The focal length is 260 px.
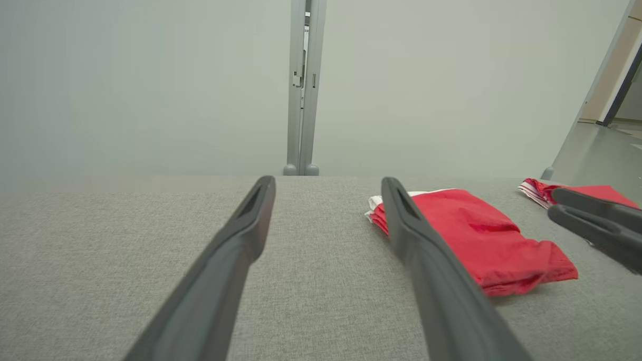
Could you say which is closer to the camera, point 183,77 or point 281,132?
point 183,77

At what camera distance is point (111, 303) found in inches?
8.45

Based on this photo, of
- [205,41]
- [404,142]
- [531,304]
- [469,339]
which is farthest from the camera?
[404,142]

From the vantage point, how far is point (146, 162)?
0.701 meters

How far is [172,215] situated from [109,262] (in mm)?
85

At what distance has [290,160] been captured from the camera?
2.543 feet

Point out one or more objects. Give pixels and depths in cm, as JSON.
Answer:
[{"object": "garment", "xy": [478, 237], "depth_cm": 26.4}, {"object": "grey door post", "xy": [297, 84], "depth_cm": 66.8}]

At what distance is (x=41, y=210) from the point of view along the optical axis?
0.316m

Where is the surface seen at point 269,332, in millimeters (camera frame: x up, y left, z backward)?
(-122, 41, -208)

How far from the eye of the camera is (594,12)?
70.0cm

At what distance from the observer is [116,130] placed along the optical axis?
0.646 m

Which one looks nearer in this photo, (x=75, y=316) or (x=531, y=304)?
(x=75, y=316)

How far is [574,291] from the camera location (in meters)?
0.269

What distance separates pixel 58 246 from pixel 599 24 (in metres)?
1.347

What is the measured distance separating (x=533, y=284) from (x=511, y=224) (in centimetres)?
8.4

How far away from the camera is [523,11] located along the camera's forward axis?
66.9 centimetres

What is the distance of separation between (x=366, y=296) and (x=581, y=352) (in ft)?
0.630

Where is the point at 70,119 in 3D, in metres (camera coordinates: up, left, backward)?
(0.153, 0.627, -0.611)
